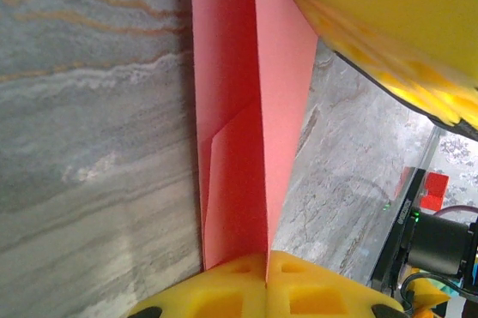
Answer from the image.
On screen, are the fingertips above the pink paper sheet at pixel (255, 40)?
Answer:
No
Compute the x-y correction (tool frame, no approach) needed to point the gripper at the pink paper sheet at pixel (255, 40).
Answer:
Left by 0.2 centimeters and up by 6.1 centimeters
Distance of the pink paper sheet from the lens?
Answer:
~6.9 centimeters
